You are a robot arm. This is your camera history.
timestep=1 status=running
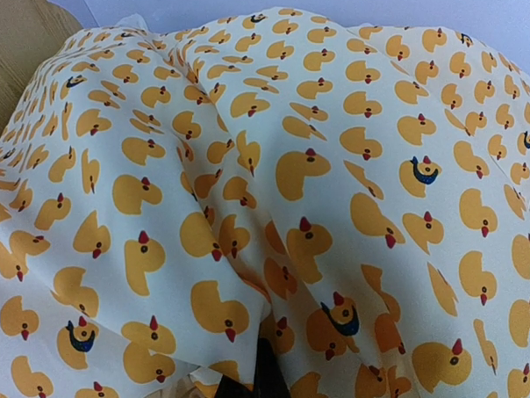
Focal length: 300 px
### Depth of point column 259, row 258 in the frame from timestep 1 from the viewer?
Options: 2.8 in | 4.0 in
4.0 in

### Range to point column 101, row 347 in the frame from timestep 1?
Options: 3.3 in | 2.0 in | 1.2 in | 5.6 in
3.3 in

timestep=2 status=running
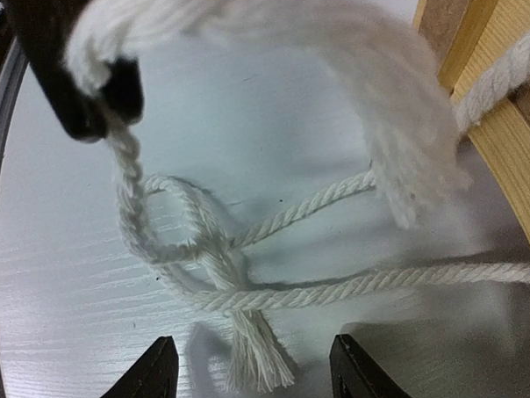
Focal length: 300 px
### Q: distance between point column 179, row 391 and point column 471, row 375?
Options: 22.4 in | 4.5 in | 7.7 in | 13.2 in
4.5 in

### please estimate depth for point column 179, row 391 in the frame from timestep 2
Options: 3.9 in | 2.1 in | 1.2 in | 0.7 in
3.9 in

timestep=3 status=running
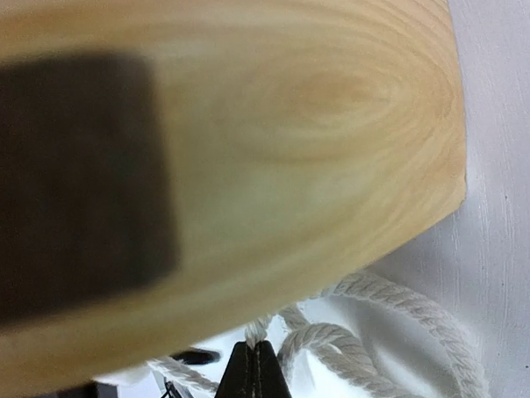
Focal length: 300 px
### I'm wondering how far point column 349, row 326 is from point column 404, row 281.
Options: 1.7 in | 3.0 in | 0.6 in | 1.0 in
1.0 in

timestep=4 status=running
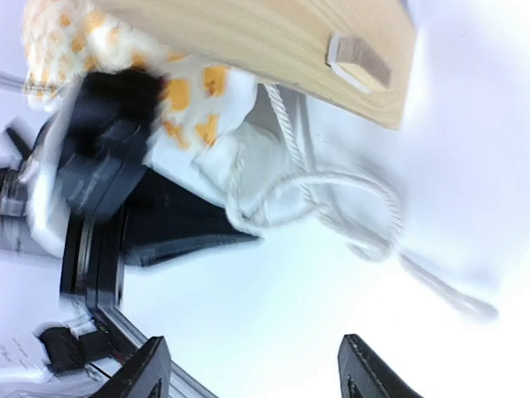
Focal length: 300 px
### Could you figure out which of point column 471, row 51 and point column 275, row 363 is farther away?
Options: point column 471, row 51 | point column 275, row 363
point column 275, row 363

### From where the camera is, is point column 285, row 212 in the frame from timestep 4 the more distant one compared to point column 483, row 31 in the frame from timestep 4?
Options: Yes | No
Yes

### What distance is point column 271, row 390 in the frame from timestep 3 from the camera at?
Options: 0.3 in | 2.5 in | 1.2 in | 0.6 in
2.5 in

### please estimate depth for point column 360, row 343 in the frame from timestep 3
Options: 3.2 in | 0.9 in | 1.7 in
3.2 in

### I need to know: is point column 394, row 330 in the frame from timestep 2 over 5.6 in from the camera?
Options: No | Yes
No

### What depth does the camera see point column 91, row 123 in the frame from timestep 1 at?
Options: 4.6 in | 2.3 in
4.6 in

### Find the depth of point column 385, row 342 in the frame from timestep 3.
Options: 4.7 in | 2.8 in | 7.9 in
2.8 in

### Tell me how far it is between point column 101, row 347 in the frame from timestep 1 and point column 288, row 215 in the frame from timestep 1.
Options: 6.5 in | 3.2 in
3.2 in

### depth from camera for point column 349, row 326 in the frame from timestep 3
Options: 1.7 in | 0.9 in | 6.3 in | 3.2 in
3.2 in

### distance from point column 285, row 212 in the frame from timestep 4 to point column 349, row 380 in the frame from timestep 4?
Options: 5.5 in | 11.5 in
5.5 in

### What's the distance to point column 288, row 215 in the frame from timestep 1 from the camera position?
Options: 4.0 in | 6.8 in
4.0 in

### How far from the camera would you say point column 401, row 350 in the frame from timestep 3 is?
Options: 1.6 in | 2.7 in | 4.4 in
2.7 in

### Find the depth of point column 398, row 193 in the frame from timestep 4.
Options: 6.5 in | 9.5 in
6.5 in

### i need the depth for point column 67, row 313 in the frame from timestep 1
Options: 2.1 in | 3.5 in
3.5 in

